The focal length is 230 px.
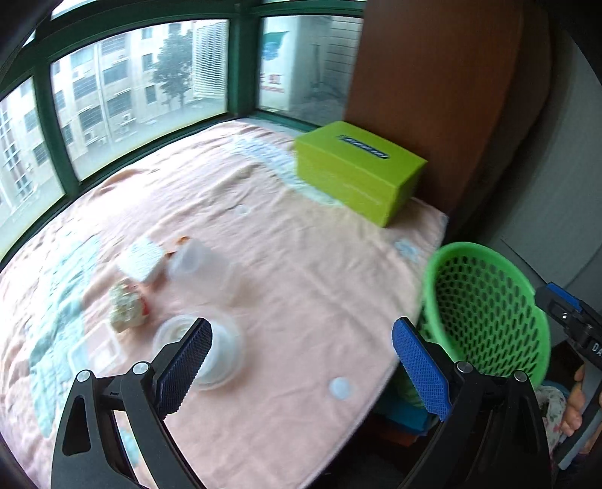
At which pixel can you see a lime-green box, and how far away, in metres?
(358,173), 0.334 metres

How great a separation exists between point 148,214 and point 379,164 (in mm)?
407

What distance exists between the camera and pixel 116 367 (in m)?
0.186

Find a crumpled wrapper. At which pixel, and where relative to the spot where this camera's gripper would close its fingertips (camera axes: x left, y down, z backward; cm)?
(126, 307), offset (18.9, 2.1, -6.6)

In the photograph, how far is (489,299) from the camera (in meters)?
0.333

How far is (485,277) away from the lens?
328 millimetres

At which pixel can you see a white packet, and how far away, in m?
(141,260), 0.259 m

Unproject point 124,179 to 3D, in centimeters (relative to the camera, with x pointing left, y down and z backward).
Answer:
(42.8, -18.6, -42.2)

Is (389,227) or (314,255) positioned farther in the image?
(389,227)

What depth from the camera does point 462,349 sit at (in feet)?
1.315

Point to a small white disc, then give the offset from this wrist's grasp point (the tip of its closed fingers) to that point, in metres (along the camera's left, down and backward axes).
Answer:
(341, 388), offset (-0.042, 0.101, -0.079)

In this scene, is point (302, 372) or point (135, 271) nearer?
point (302, 372)

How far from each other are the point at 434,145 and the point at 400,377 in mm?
434

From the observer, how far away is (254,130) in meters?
0.608

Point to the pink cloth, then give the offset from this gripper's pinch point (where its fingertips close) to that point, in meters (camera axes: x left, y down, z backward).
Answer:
(301, 263), offset (-0.002, -0.024, -0.179)

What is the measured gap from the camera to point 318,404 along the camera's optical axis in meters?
0.197

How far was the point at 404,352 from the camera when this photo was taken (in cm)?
9.3

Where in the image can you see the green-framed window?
(132, 94)

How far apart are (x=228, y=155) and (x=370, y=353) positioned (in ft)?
1.646

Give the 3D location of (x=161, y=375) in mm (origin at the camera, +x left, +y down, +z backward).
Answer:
(49, 42, -63)

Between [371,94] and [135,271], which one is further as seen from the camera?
[371,94]

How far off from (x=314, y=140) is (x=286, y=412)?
0.402 metres

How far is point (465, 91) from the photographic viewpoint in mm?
244
